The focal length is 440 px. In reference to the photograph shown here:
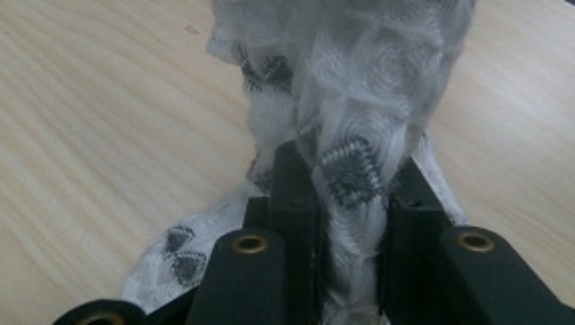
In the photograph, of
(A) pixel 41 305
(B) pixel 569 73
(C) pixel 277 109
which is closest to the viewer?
(C) pixel 277 109

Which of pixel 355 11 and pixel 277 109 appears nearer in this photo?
pixel 355 11

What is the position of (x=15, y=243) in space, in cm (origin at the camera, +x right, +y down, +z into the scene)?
(-10.1, 3.0, 16.5)

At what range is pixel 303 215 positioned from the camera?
0.075 m

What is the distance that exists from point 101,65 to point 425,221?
0.194 metres

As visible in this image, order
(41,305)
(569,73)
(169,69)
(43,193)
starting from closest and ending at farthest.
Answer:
(41,305) → (43,193) → (169,69) → (569,73)

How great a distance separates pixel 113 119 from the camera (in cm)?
20.0

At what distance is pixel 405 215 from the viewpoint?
0.074 metres

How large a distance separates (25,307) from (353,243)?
0.429 feet

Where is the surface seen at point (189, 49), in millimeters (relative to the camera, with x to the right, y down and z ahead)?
(-52, -60, 229)

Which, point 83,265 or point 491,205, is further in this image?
point 491,205

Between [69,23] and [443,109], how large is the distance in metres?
0.203

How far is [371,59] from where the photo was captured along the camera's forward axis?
2.79 inches

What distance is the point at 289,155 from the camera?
9.2 cm

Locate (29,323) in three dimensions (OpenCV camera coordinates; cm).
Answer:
(-8.7, 5.4, 15.0)

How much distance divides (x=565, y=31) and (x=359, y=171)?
26.6 centimetres

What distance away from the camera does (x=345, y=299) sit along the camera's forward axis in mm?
81

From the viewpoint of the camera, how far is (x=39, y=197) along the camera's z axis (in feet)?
0.575

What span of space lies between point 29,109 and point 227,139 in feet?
0.300

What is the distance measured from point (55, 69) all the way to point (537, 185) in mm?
237

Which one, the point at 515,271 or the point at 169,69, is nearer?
the point at 515,271

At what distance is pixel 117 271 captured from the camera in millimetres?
162

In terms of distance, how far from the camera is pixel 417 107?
7.3cm
